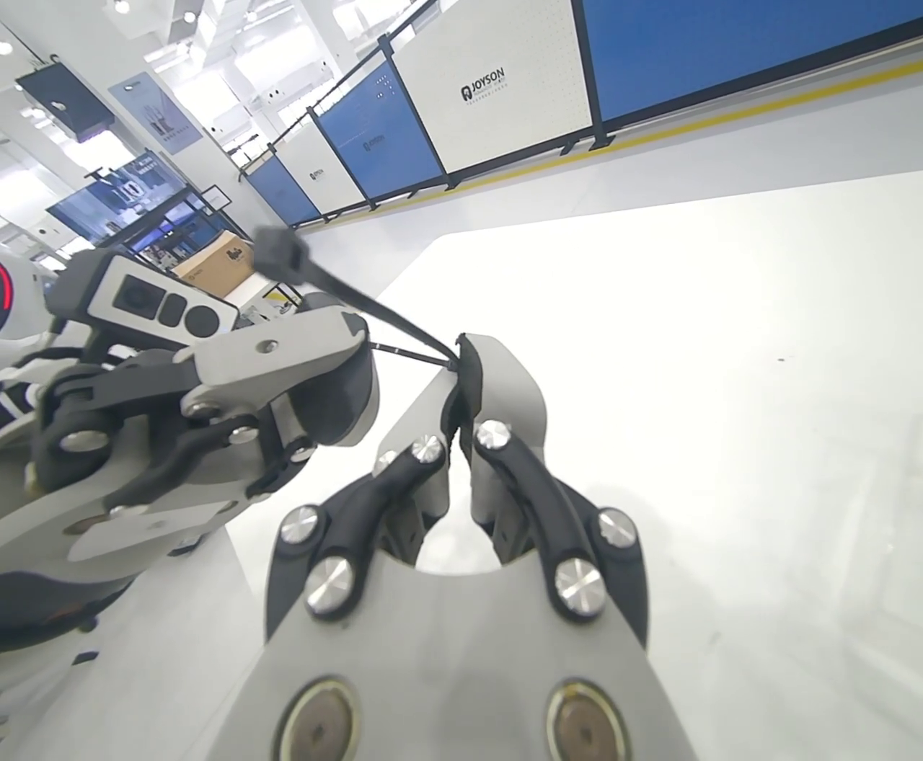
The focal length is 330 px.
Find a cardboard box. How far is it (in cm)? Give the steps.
Position in the image: (222, 265)
Edge pixels: (204, 248), (233, 288)
Apparent size = √((233 - 204)² + (288 - 248)²) = 49 px
Real size ≈ 21.2 cm
Distance from the camera = focal length · real size / apparent size = 330 · 21.2 / 49 = 142.8 cm
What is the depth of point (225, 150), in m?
4.291
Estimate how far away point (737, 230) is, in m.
0.311
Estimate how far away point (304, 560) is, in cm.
6.5
